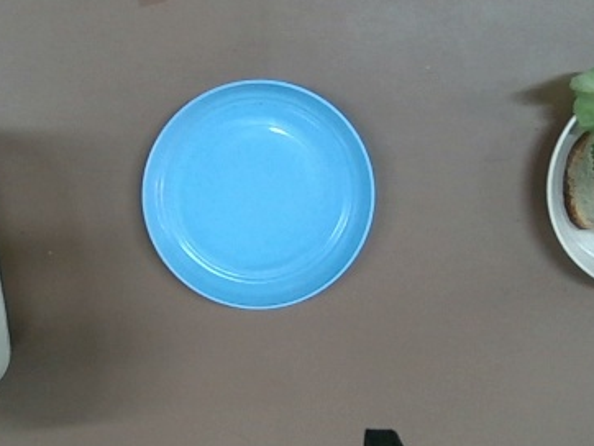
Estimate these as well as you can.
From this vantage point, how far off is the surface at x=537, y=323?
617 millimeters
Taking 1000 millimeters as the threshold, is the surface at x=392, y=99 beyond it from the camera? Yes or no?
No
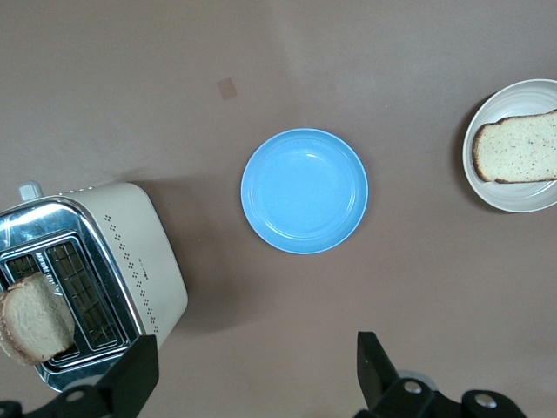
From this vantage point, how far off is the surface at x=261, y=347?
607 millimeters
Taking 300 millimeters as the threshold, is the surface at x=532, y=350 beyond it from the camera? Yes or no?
Yes
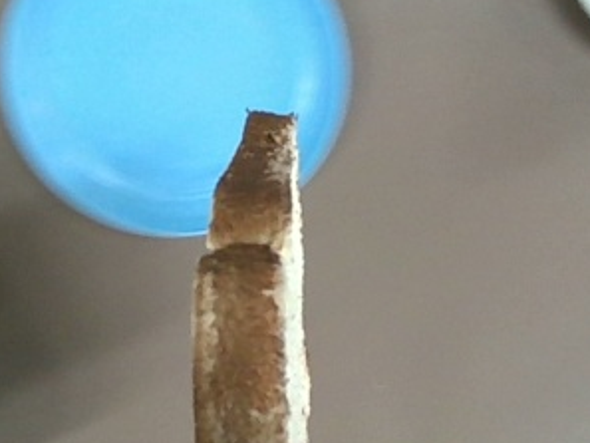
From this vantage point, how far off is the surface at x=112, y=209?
484 millimeters
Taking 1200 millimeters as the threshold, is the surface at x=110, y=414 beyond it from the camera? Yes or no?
No
